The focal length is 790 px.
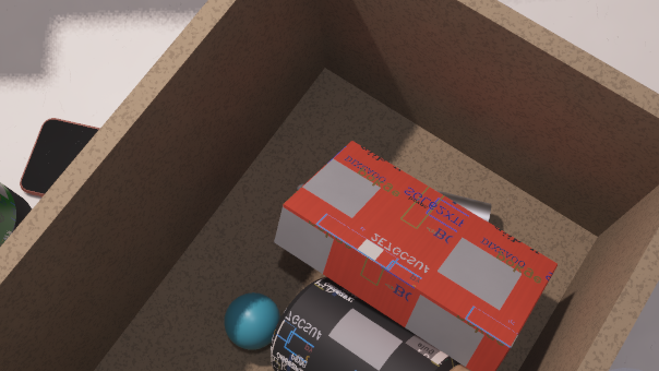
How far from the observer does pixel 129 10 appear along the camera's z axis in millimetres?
723

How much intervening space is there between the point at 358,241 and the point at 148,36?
313 millimetres

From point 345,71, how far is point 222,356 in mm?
254

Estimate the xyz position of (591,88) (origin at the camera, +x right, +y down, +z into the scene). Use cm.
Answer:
(15.4, -5.7, 45.6)

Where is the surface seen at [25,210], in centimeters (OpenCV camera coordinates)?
(-24.2, 1.9, 65.1)

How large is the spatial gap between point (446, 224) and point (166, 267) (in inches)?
9.05

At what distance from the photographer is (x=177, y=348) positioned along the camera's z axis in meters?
0.63

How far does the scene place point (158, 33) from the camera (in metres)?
0.71

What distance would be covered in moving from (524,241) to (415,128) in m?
0.13

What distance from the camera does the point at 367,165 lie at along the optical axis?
0.58 meters

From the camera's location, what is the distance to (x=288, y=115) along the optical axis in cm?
68.3

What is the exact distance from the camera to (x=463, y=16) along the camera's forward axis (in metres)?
0.48

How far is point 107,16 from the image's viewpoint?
0.72 meters

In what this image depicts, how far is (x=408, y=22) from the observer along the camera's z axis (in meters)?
0.53

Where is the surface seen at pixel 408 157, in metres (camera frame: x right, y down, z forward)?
(0.067, -0.024, 0.667)

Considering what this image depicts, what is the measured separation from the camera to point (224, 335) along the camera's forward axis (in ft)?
2.06
